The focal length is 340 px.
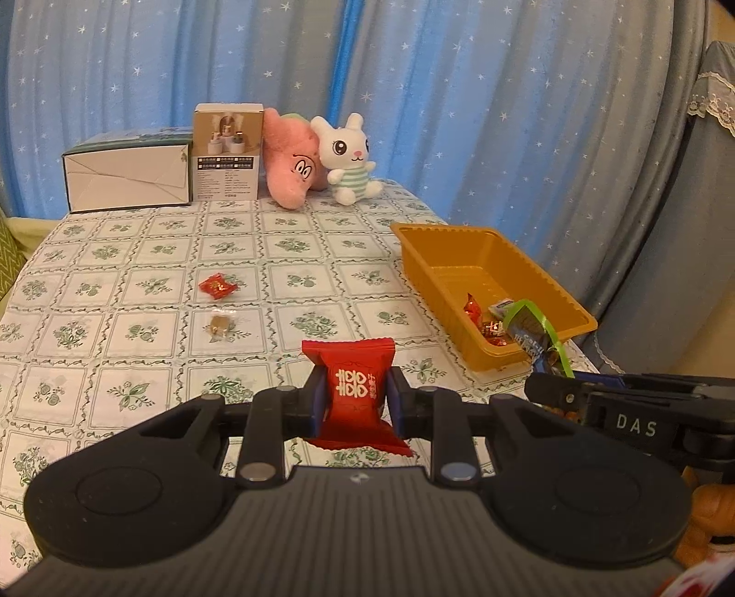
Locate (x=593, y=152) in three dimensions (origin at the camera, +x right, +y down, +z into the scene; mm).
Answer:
(794, -467, 894)

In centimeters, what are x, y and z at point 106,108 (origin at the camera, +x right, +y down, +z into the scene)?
(-72.5, -52.5, 68.4)

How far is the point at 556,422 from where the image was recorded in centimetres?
7.3

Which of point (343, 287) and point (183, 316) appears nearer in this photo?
point (183, 316)

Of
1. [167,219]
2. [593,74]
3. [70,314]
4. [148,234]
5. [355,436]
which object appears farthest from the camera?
[593,74]

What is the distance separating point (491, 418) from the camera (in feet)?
0.286

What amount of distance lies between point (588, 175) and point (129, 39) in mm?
1474

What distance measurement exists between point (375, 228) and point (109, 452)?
0.585 m

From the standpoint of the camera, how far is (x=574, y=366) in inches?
15.55

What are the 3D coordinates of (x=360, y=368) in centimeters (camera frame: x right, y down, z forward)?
(0.1, 3.2, 14.0)

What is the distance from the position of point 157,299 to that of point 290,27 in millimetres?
708

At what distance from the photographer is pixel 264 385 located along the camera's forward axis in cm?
30.9

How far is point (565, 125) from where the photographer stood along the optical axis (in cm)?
84.3

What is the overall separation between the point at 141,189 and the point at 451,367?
596mm

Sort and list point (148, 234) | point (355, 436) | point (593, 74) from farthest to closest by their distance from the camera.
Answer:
point (593, 74) > point (148, 234) > point (355, 436)

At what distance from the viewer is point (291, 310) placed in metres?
0.402

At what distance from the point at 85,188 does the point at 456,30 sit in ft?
3.107

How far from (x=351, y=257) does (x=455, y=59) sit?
0.673m

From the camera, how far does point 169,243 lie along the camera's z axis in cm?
46.6

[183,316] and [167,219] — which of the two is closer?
[183,316]

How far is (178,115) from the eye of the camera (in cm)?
78.3

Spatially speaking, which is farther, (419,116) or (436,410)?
(419,116)

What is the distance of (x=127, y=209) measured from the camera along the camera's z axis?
0.534 metres
